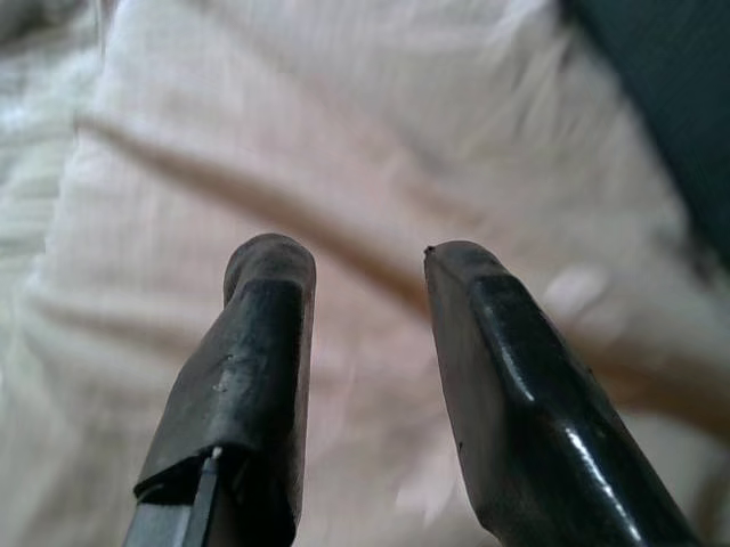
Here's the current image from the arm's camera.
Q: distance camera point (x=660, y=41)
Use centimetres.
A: about 25.8 centimetres
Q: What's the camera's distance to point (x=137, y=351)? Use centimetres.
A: about 18.2 centimetres
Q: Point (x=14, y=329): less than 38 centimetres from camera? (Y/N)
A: Y
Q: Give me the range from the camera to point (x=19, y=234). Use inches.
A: about 9.4 inches
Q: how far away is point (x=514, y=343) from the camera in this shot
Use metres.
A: about 0.061 metres
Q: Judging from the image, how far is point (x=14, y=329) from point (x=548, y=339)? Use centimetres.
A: about 22.0 centimetres
